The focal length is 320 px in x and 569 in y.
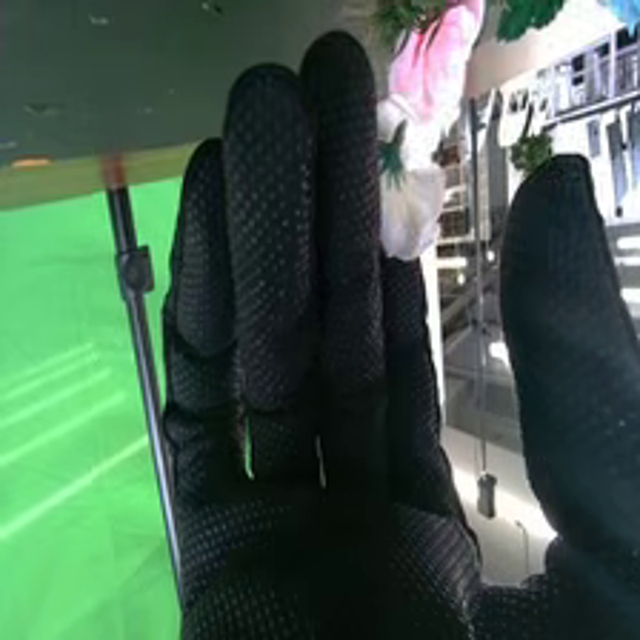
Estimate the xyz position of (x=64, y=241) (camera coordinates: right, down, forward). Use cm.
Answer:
(-77.7, -12.9, 95.9)

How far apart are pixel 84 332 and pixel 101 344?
51mm

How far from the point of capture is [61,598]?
103.5 cm

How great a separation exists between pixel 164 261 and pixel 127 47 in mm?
1111

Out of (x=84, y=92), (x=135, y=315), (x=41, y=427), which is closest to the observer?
(x=84, y=92)

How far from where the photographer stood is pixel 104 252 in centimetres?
102.8

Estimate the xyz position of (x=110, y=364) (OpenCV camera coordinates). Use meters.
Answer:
(-0.709, 0.087, 1.065)

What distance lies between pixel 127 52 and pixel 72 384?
3.689 feet

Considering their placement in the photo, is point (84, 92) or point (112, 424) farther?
point (112, 424)

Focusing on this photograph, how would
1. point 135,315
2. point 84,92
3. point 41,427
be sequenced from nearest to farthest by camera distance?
point 84,92
point 135,315
point 41,427

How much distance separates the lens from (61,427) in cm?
99.6

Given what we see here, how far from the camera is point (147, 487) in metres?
1.170

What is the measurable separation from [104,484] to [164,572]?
1.003 ft

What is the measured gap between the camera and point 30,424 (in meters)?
0.948

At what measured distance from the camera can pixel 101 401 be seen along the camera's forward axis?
1.058m

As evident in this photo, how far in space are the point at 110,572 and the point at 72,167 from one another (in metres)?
1.189

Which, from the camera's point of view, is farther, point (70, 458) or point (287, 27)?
point (70, 458)

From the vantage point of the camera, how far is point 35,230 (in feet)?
3.009

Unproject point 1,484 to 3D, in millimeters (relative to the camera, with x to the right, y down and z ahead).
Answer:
(-922, 268, 920)

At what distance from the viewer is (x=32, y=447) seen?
0.956 metres

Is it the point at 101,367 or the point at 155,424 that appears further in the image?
the point at 101,367

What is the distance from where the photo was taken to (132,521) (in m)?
1.149

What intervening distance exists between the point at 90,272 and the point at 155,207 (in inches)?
9.11
